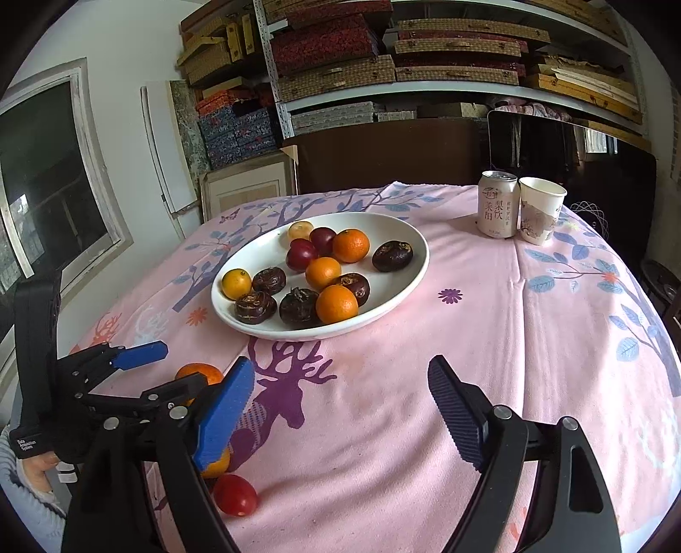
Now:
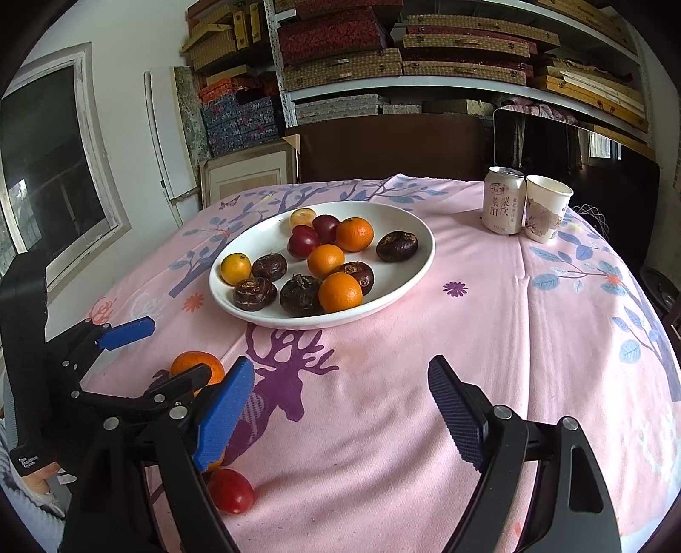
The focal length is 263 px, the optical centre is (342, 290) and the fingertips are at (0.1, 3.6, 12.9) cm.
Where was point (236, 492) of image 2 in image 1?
[240, 496]
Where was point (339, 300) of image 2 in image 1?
[335, 312]
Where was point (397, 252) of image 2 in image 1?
[393, 262]
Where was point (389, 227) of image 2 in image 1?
[384, 237]
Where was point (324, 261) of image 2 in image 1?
[321, 274]
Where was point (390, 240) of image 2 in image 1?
[385, 251]
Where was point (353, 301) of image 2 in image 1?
[349, 312]
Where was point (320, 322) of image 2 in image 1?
[318, 333]
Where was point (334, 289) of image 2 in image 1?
[330, 302]
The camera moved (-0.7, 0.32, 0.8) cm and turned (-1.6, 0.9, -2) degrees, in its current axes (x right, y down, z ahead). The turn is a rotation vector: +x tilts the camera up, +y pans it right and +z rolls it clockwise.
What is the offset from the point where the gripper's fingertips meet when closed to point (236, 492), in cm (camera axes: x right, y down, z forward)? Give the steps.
In image 1: (240, 496)
Lens distortion: too large to triangulate
Depth by eye ≈ 10.9 cm
Right of the camera ≈ -6.1 cm
Down from the camera ≈ 11.7 cm
From the fingertips = (right, down, depth) − fingertips = (-6.1, 11.7, 10.9) − (0.1, 3.6, 12.9) = (-6.2, 8.1, -2.0) cm
Between the fingers? no
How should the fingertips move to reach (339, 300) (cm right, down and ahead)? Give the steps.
In image 1: (335, 312)
Lens distortion: small
With the camera's turn undone = (335, 312) rotated by (1.6, -0.9, 2) degrees = (330, 304)
Disparity in x = 330 − 339 = -9 px, too small to triangulate
Depth by eye ≈ 20.7 cm
Right of the camera = (x − centre x) × depth ÷ focal length = (339 − 342) × 20.7 ÷ 263 = -0.2 cm
Down from the camera = (y − centre y) × depth ÷ focal length = (300 − 290) × 20.7 ÷ 263 = 0.8 cm
From the fingertips = (right, down, depth) − fingertips = (-0.2, 0.8, 20.7) − (0.1, 3.6, 12.9) = (-0.3, -2.8, 7.8) cm
Between the fingers? no
